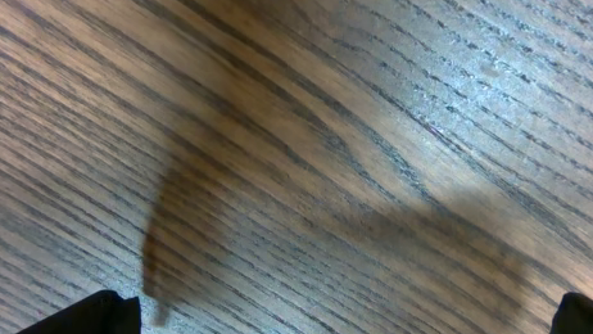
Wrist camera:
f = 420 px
Question: From the camera, how far is pixel (270, 45)? Tell me briefly.
Answer: It's roughly 0.095m from the lens.

Question: Pixel (419, 280) — depth? Tell me briefly.
Answer: About 0.105m from the camera.

Question: Which one is closer to the lens, pixel (247, 28) or pixel (10, 317), in this image? Tell me briefly.
Answer: Pixel (247, 28), by the look of it.

Question: Tell me if pixel (67, 111) is beyond 0.08m from the camera.
Answer: yes

Question: How far is pixel (67, 111) away from pixel (62, 32)? Tell me briefly.
Answer: It's about 0.017m.

